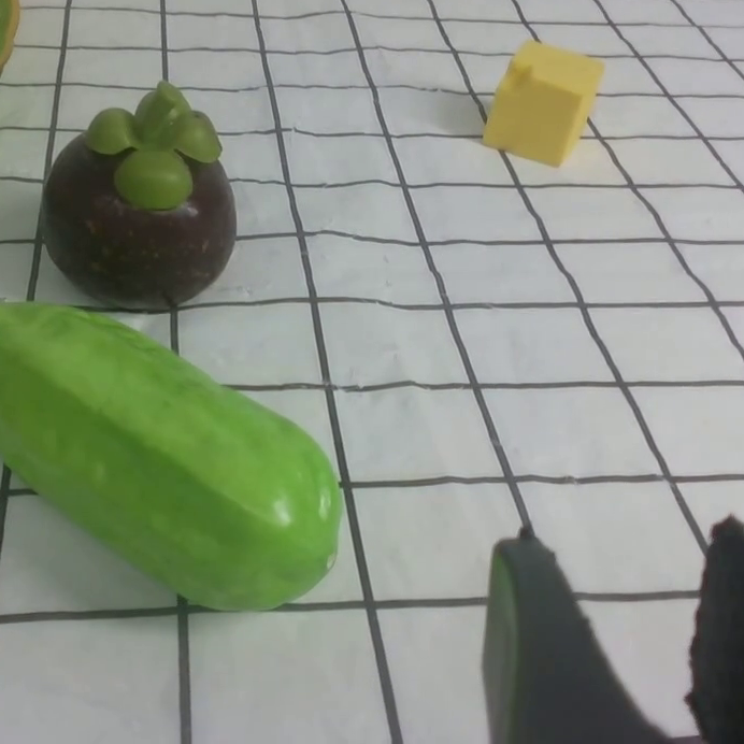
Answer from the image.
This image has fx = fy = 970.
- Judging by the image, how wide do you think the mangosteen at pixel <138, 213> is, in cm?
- 6.5 centimeters
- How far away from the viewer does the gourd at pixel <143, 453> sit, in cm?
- 22.6 centimeters
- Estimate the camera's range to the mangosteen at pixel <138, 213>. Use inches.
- 12.0 inches
